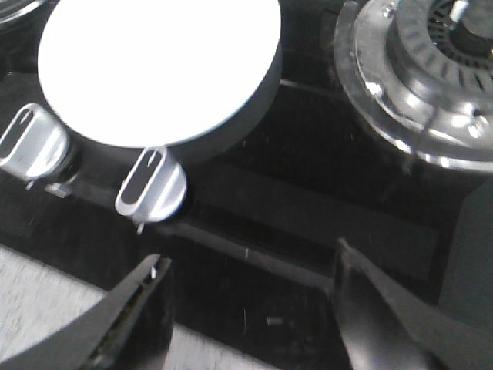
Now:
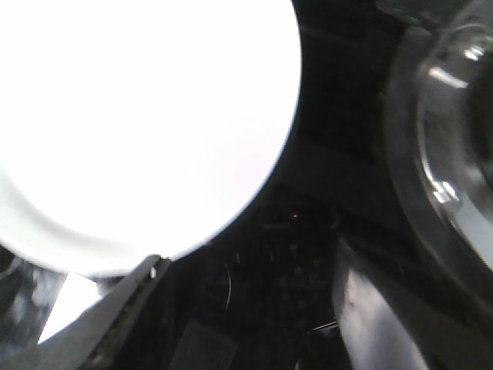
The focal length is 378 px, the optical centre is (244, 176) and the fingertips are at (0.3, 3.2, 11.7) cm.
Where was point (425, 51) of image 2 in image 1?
[355, 13]
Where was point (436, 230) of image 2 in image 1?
[369, 105]
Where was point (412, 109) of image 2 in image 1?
[351, 43]
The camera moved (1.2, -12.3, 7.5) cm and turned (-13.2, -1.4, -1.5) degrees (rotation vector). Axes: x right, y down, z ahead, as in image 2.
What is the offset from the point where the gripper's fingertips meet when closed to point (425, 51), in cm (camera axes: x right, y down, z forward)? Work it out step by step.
Same point in image 1: (355, 13)
Lens distortion: small
Without the rotation = (355, 13) rotated by (13.2, 1.4, 1.5) degrees = (388, -102)
Disparity in y = -102 - 51 = -153 px
Pixels from centre = -102 - 176 = -278 px
Depth = (focal length * move down - pixels from centre * move ahead) / disparity = (378 * (-12.3) - (-278) * 7.5) / (-153) = (-4649.4 - (-2085)) / (-153) = -2564.4 / (-153) = 16.8 cm
Right of the camera = (x - centre x) * depth / focal length = (425 - 244) * 16.8 / 378 = 8.0 cm
Down from the camera = (y - centre y) * depth / focal length = (51 - 176) * 16.8 / 378 = -5.6 cm
From the fingertips = (right, down, depth) - fingertips = (8.0, -5.6, 16.8) - (0.3, 3.2, 11.7) = (7.7, -8.8, 5.1) cm
Between the fingers? no
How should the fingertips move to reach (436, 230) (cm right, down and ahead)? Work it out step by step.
Same point in image 1: (369, 105)
Lens distortion: small
Without the rotation = (369, 105) rotated by (13.2, 1.4, 1.5) degrees = (392, 12)
Disparity in y = 12 - 230 = -218 px
Pixels from centre = 12 - 176 = -164 px
Depth = (focal length * move down - pixels from centre * move ahead) / disparity = (378 * (-12.3) - (-164) * 7.5) / (-218) = (-4649.4 - (-1230)) / (-218) = -3419.4 / (-218) = 15.7 cm
Right of the camera = (x - centre x) * depth / focal length = (436 - 244) * 15.7 / 378 = 8.0 cm
Down from the camera = (y - centre y) * depth / focal length = (230 - 176) * 15.7 / 378 = 2.2 cm
From the fingertips = (right, down, depth) - fingertips = (8.0, 2.2, 15.7) - (0.3, 3.2, 11.7) = (7.7, -1.0, 4.0) cm
Between the fingers? no
